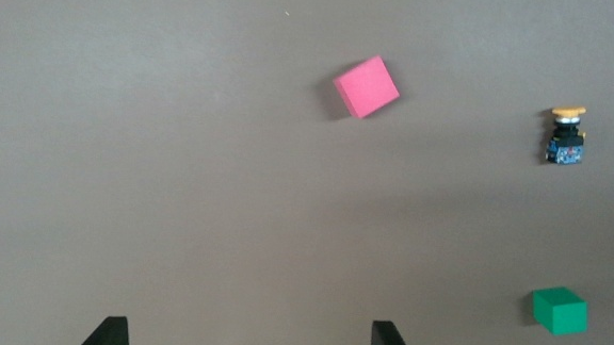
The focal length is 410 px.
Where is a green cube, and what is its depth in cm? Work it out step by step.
Location: (560, 311)
Edge pixels: (558, 288), (561, 334)
Size in pixels = √((561 − 558)² + (334 − 288)²) = 46 px
Physical size ≈ 7.0 cm
Depth = focal length × physical size / size in pixels = 410 × 7.0 / 46 = 62.4 cm
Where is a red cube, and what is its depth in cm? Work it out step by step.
Location: (367, 87)
Edge pixels: (354, 66), (378, 109)
Size in pixels = √((378 − 354)² + (109 − 66)²) = 49 px
Physical size ≈ 6.4 cm
Depth = focal length × physical size / size in pixels = 410 × 6.4 / 49 = 53.6 cm
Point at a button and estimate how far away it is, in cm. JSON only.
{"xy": [566, 135], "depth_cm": 57.4}
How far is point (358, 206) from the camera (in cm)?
63.1
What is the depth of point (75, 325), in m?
0.69
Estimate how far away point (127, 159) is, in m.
0.62
